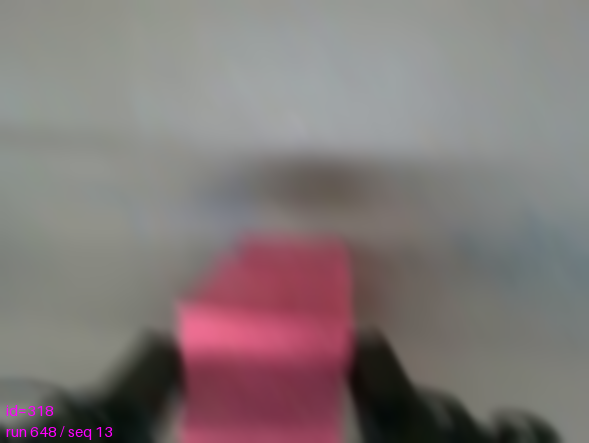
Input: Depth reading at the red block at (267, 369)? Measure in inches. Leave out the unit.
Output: 4.9
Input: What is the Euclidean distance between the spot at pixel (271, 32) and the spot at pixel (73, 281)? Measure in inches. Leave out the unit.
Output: 8.3
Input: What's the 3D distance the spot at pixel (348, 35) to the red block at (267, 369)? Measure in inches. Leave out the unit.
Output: 7.3
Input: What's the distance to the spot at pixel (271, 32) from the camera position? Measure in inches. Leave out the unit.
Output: 8.7
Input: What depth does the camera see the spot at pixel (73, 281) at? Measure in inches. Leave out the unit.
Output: 10.3
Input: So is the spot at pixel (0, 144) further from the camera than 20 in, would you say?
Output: no
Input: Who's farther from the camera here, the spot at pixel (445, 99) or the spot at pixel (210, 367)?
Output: spot at pixel (445, 99)
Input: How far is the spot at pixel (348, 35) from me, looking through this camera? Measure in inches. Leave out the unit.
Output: 8.6
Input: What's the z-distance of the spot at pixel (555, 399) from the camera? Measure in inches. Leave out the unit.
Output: 10.0
